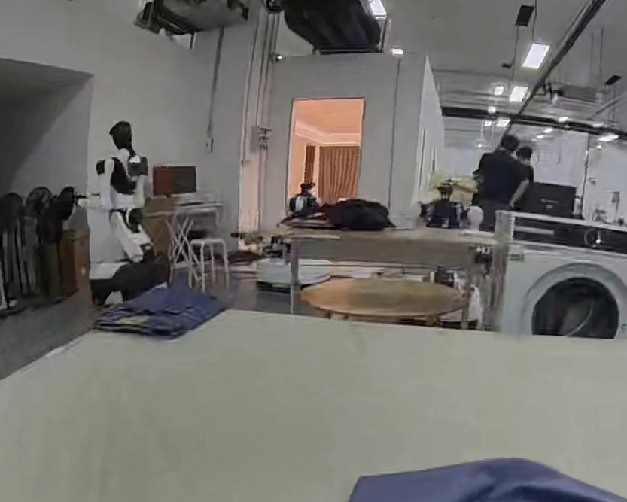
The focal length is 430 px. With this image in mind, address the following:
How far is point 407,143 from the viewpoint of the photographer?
244.41 inches

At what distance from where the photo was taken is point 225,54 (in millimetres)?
6079

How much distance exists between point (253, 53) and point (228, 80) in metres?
0.510

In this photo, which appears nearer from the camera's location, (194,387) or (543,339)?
(194,387)

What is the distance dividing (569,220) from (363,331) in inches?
35.02

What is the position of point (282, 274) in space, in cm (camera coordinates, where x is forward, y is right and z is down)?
(389.8, -27.7, 20.0)

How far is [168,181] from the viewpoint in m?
5.288

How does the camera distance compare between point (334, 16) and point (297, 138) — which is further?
point (297, 138)

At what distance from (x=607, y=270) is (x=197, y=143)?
5.979 metres

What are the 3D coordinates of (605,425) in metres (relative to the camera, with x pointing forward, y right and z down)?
(0.463, 0.403, 0.238)

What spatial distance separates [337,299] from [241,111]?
491.9cm

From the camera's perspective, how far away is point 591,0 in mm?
4028

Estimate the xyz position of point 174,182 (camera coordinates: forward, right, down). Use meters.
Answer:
(5.396, -1.779, -0.899)

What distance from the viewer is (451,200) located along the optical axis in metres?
2.805

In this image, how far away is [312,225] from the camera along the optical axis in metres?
1.805

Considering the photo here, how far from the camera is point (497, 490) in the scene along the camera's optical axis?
34.5 centimetres

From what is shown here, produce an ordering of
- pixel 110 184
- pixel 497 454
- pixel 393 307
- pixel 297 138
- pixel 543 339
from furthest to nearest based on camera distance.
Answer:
1. pixel 297 138
2. pixel 110 184
3. pixel 393 307
4. pixel 543 339
5. pixel 497 454

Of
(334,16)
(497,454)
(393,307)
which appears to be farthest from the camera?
(334,16)

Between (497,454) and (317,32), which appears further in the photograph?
(317,32)

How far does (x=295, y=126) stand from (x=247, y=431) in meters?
6.623

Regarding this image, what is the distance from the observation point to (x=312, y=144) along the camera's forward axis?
7.247 m

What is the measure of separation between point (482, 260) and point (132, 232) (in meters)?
3.072

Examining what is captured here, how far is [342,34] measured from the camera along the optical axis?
5.605 m
